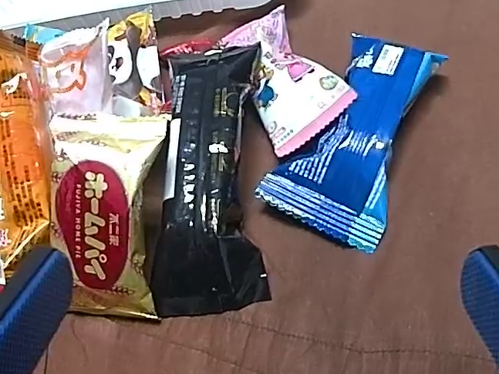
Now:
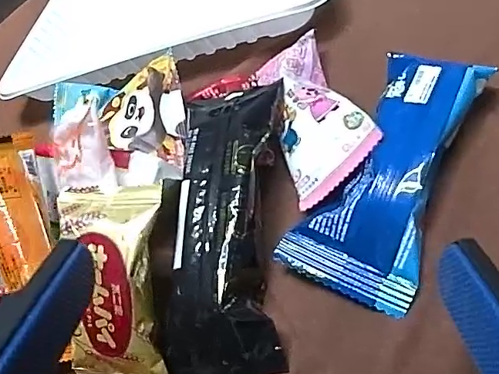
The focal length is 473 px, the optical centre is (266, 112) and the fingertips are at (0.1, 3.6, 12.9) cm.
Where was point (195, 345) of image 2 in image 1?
[184, 276]
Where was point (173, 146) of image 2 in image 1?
[148, 98]
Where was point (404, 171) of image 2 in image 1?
[374, 129]
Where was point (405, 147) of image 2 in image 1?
[375, 109]
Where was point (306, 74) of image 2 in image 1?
[278, 42]
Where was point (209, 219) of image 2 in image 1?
[201, 155]
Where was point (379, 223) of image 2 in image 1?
[354, 169]
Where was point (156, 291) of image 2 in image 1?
[146, 226]
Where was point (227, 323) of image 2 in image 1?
[218, 253]
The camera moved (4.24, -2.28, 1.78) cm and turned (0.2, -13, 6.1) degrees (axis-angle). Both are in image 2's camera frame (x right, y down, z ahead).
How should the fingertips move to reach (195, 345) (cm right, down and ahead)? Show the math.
In image 1: (184, 276)
Lens distortion: large, but it mostly cancels out here
Without the rotation = (184, 276) rotated by (-0.2, 13, -6.1) degrees = (310, 278)
Shift in x = 310 - 195 = 115 px
Pixels from centre = 310 - 266 = 44 px
Depth = (focal length * move right - pixels from centre * move ahead) / shift = (473 * 4.24 - 44 * 1.78) / 115 = (2005.52 - 78.32) / 115 = 1927.2 / 115 = 16.8 cm
Right of the camera ≈ -2.8 cm
Down from the camera ≈ 9.2 cm
Offset = (right, down, depth) - fingertips = (-2.8, 9.2, 16.8) - (0.1, 3.6, 12.9) = (-2.9, 5.6, 3.9) cm
Between the fingers? no
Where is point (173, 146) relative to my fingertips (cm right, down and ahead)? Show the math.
In image 1: (148, 98)
Lens distortion: small
Without the rotation = (148, 98) rotated by (-0.2, 13, -6.1) degrees = (257, 107)
Shift in x = 257 - 173 = 84 px
Pixels from centre = 257 - 266 = -9 px
Depth = (focal length * move right - pixels from centre * move ahead) / shift = (473 * 4.24 - (-9) * 1.78) / 84 = (2005.52 - (-16.02)) / 84 = 2021.54 / 84 = 24.1 cm
Right of the camera = (x - centre x) * depth / focal length = (173 - 266) * 24.1 / 473 = -4.7 cm
Down from the camera = (y - centre y) * depth / focal length = (146 - 112) * 24.1 / 473 = 1.7 cm
Offset = (right, down, depth) - fingertips = (-4.7, 1.7, 24.1) - (0.1, 3.6, 12.9) = (-4.8, -1.9, 11.2) cm
Between the fingers? no
